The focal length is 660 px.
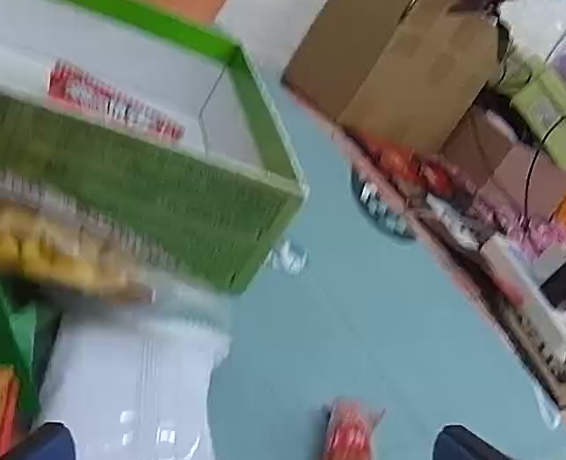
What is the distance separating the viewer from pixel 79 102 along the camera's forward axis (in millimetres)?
339

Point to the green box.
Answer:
(30,171)

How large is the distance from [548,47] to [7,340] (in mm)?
1303

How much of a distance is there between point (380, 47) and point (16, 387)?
74.5cm

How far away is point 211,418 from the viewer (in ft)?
0.83

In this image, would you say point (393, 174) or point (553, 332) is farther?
point (393, 174)

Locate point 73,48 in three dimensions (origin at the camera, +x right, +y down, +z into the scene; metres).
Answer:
(-0.143, -0.127, 0.424)

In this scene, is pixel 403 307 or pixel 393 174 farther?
pixel 393 174

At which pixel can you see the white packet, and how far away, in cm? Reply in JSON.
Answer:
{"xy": [144, 435], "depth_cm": 19.3}

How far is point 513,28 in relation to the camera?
1151 millimetres

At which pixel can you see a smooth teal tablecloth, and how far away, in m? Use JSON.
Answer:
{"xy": [355, 312], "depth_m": 0.376}

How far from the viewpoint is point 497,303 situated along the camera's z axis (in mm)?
711

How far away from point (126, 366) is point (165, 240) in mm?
95

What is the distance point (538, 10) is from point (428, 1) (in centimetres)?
47.9

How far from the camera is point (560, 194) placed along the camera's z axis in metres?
1.12

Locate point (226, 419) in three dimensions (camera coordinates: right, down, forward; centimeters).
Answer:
(-2.3, 7.6, 25.8)

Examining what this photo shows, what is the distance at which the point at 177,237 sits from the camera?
0.972 ft

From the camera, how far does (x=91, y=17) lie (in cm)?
41.5

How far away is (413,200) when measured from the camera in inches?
32.20

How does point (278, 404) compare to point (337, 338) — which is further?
point (337, 338)
